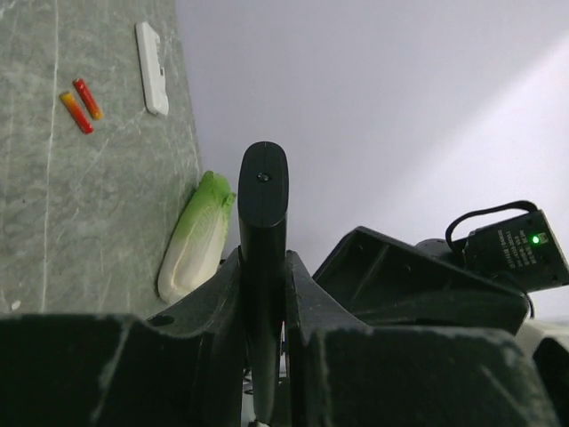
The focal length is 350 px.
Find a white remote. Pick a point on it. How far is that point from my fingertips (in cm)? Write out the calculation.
Where the fingertips would meet: pixel (269, 257), depth ~ 14.9 cm
White remote: pixel (152, 55), depth ~ 51.5 cm
Forward = object depth - fingertip depth = 51.5 - 14.9 = 36.6 cm
Right of the fingertips ~ -18.9 cm
Down from the fingertips ~ -25.7 cm
Distance = sqrt(forward**2 + right**2 + down**2) = sqrt(36.6**2 + (-18.9)**2 + (-25.7)**2) = 48.6 cm
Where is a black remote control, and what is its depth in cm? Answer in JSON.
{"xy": [263, 205], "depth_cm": 9.1}
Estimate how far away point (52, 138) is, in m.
0.314
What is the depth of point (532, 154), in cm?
74.5
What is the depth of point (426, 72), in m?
0.727
